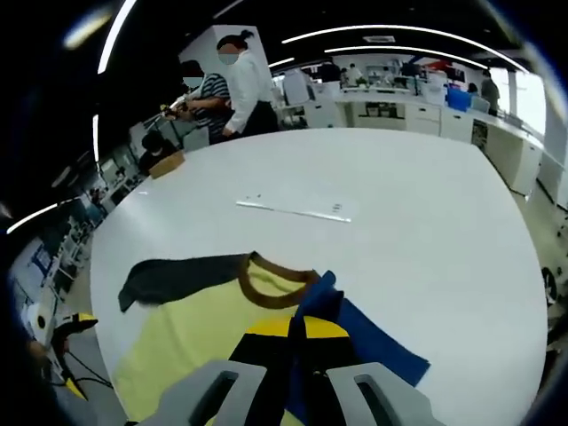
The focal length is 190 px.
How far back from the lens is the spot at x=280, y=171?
534 millimetres
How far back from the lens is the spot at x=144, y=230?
527 millimetres
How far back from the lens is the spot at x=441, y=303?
176 millimetres
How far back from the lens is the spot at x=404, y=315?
186 millimetres
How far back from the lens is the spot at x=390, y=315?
192 millimetres
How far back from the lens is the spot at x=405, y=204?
320 millimetres
